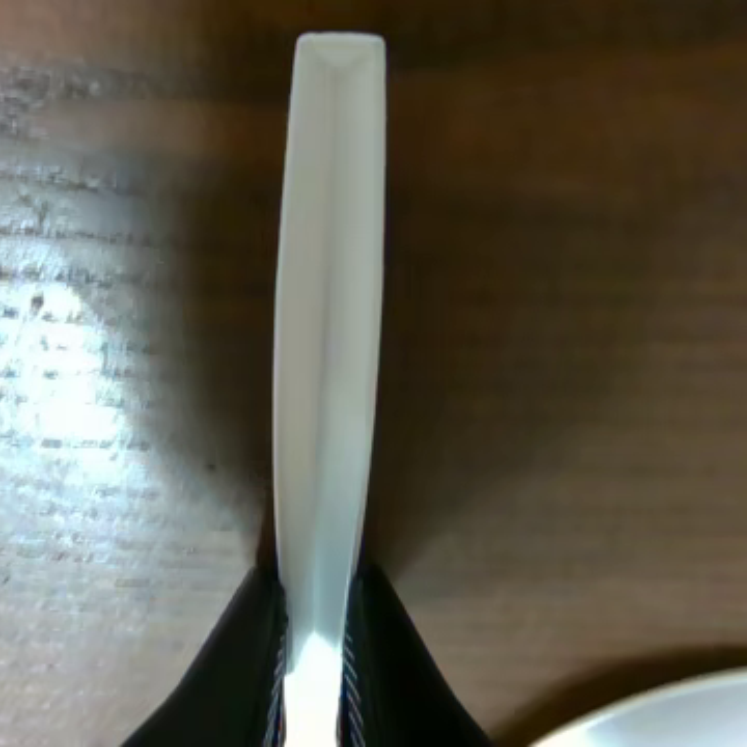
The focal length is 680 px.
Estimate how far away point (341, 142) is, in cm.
6.6
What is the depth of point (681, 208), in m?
0.070
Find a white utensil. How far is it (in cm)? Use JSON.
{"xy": [330, 229], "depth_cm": 6.9}
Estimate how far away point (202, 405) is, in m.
0.081
